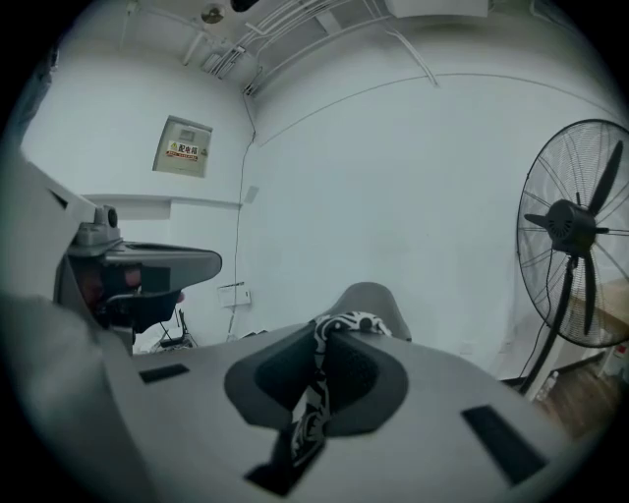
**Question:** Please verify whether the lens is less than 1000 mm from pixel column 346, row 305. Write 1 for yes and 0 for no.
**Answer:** 1

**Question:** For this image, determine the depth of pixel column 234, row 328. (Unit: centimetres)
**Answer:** Roughly 129 cm from the viewpoint.

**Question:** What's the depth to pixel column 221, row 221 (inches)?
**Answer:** It's roughly 50 in from the lens.

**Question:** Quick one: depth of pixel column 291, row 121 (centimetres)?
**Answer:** Approximately 116 cm.

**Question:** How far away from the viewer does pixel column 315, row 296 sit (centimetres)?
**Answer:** 109 cm or so.

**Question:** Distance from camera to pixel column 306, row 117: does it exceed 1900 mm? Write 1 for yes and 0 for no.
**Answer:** 0

